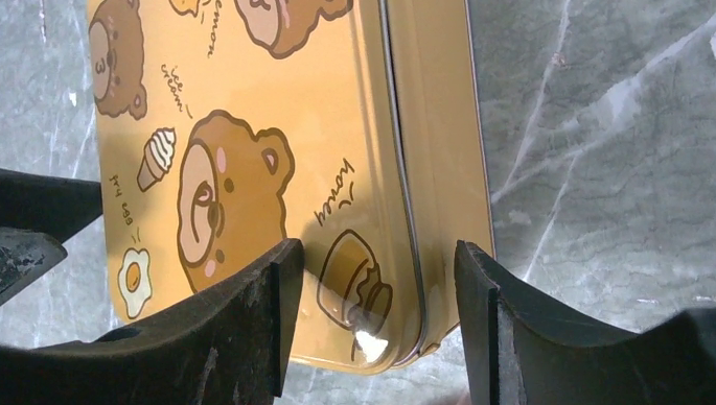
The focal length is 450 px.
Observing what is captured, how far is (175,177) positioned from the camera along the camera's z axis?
0.199 m

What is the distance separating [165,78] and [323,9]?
0.094 m

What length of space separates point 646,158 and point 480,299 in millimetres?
90

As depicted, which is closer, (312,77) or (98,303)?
(312,77)

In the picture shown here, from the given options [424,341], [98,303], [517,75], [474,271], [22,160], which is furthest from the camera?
[22,160]

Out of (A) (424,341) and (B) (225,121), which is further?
(B) (225,121)

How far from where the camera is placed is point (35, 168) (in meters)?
0.463

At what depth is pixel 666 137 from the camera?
14.0 cm

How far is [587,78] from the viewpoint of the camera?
153 millimetres

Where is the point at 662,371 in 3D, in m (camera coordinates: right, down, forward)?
(0.028, 0.016, 0.040)

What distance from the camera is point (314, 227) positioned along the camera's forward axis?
148mm

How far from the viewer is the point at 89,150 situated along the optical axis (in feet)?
1.278

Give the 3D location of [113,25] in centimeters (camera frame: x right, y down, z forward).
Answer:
(-11.6, -8.5, 22.5)

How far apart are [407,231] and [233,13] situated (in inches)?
3.98

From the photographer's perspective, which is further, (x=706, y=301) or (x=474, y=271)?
(x=706, y=301)

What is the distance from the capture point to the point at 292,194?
15.3cm

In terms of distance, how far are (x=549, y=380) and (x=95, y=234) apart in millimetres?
423

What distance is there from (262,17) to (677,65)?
13.7cm

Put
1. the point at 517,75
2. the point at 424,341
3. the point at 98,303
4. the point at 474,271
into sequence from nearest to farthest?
1. the point at 474,271
2. the point at 424,341
3. the point at 517,75
4. the point at 98,303

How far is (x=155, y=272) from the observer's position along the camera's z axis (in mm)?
215

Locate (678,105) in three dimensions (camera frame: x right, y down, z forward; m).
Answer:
(0.104, -0.031, 0.137)

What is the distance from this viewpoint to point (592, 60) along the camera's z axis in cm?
15.1

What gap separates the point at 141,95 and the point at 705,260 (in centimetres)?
23.3
